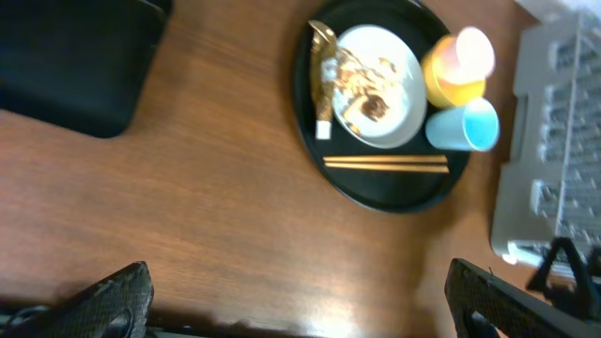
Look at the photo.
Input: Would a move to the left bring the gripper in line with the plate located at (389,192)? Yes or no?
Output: No
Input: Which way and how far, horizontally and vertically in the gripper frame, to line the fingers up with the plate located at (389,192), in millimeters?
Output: 139mm to the right, 172mm down
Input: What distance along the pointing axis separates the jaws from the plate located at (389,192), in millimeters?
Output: 348mm
